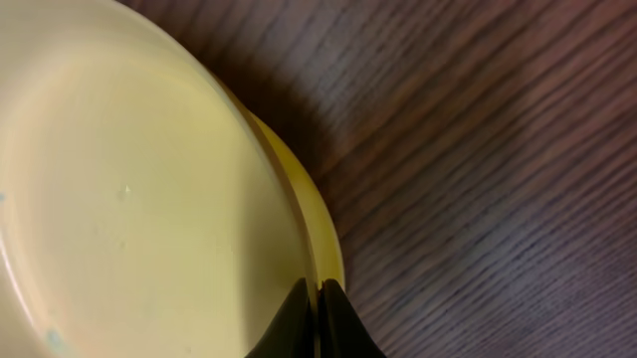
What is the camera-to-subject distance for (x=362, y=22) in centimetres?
12.7

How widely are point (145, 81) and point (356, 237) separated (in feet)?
0.341

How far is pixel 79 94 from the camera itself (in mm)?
112

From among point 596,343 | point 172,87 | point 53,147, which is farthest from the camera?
point 596,343

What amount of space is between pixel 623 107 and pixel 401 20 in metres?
0.089

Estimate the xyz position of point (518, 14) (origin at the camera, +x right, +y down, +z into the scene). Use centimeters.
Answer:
(7.4, -6.0, 11.8)

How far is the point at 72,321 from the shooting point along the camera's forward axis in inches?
5.49

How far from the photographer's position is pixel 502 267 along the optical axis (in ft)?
0.464

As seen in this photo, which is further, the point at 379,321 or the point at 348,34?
the point at 379,321

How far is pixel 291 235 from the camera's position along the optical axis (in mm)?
93

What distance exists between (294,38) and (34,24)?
8.8 cm

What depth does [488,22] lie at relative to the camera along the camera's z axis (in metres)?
0.120

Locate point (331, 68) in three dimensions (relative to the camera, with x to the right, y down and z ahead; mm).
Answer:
(7, -45, 132)

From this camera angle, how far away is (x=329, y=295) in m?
0.079

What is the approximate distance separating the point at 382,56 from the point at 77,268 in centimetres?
15.4

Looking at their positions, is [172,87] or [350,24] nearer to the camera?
[172,87]

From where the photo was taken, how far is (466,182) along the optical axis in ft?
0.442
